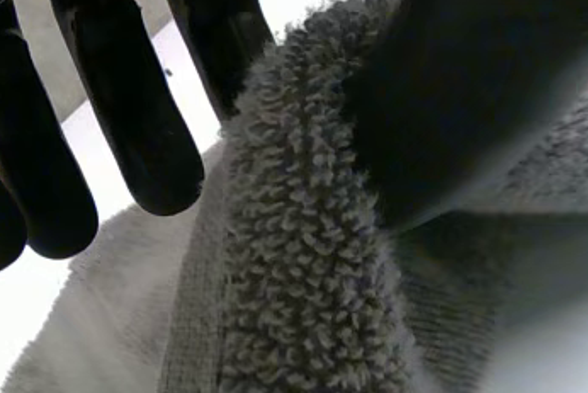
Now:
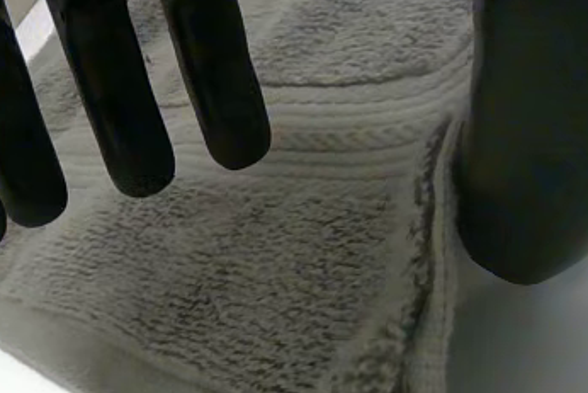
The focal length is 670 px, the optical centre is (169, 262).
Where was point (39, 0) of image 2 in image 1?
hidden
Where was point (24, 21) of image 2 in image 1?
out of view
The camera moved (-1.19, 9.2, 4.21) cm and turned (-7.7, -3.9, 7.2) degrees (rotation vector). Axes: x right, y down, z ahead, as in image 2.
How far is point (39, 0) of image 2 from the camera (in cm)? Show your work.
In image 1: hidden, so can't triangulate
Depth: about 64.9 cm
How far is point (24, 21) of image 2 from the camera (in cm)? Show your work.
In image 1: out of view, so can't triangulate
Depth: about 64.8 cm
